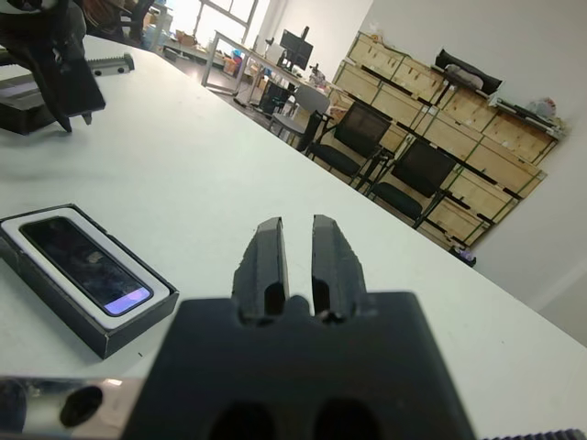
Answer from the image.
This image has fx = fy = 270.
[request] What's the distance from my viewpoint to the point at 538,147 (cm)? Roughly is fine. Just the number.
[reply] 228
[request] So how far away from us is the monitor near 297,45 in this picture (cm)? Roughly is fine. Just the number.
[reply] 355
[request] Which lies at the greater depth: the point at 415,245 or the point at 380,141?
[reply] point at 380,141
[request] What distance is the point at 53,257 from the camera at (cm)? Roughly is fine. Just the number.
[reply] 16
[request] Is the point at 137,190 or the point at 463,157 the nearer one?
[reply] point at 137,190
